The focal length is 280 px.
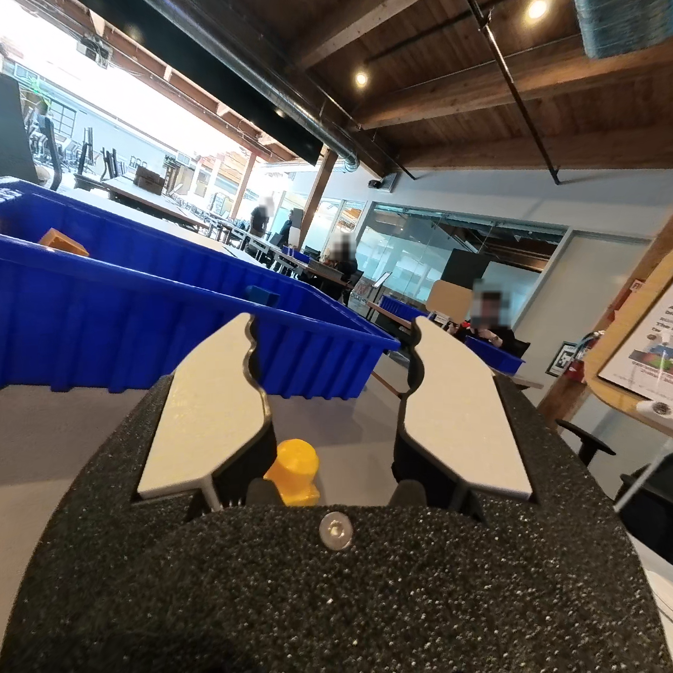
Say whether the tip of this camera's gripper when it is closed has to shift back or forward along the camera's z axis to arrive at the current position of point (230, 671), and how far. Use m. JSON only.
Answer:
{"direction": "back", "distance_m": 0.107}

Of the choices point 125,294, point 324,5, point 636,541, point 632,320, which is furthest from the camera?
point 324,5

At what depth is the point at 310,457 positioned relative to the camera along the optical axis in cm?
16.2

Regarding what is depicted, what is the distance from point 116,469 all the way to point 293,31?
17.725 ft

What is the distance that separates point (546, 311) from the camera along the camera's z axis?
131.26 inches

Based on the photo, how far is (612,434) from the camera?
2.757 m

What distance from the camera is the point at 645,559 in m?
0.321

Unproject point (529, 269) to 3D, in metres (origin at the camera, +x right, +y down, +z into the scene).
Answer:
(2.457, -0.855, 3.595)

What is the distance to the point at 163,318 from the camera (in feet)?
0.712

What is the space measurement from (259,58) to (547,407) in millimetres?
5177

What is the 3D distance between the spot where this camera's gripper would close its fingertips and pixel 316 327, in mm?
148

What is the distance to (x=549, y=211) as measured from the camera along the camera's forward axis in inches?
135.64

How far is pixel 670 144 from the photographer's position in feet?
8.862

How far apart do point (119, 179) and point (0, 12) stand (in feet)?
11.316

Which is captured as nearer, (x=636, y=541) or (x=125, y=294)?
(x=125, y=294)

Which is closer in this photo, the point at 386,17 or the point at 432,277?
the point at 386,17

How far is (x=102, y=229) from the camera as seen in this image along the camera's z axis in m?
0.360

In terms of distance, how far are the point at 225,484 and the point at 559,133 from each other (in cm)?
499.1

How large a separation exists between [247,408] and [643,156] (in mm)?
4524

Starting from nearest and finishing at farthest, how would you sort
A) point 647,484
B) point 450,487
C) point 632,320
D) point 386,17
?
1. point 450,487
2. point 632,320
3. point 647,484
4. point 386,17

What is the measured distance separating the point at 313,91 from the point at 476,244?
3.433 meters

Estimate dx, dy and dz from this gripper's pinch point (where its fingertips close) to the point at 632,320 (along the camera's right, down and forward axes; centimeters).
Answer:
(34.6, -0.9, 18.6)

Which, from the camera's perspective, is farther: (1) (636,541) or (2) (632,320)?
(1) (636,541)

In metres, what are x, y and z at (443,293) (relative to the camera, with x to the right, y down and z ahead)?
(0.753, -0.298, 1.978)

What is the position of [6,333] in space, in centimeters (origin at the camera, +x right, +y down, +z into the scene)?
(-20.1, -0.2, 17.2)

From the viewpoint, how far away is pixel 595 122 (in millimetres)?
3052

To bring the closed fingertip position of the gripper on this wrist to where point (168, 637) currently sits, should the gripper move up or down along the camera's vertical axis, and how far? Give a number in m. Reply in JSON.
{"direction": "down", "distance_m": 0.050}
